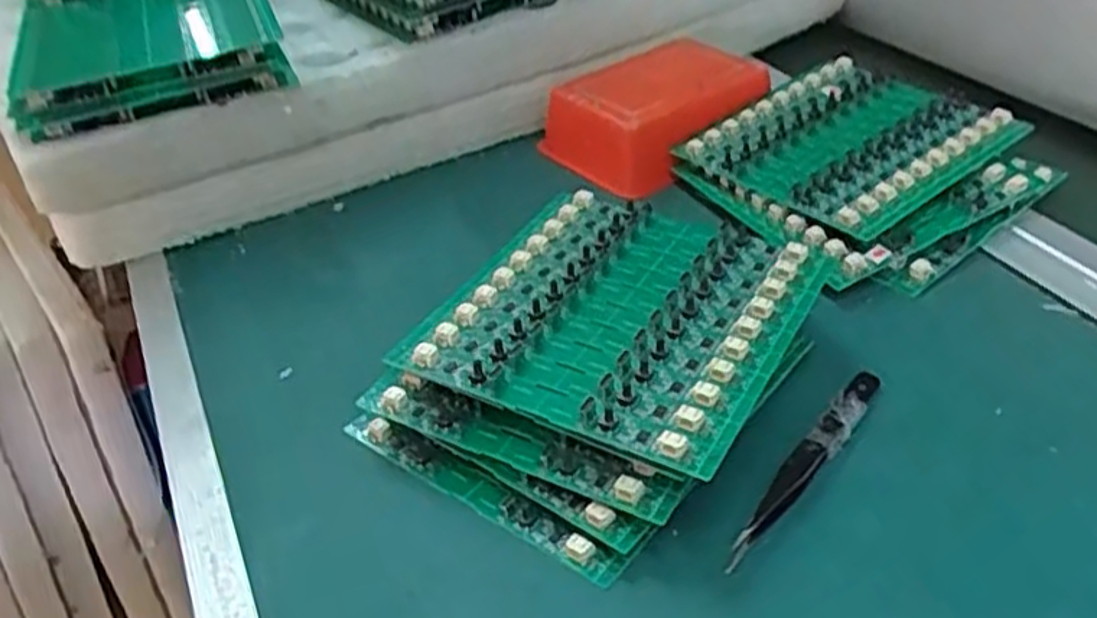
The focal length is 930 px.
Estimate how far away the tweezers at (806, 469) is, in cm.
35.8
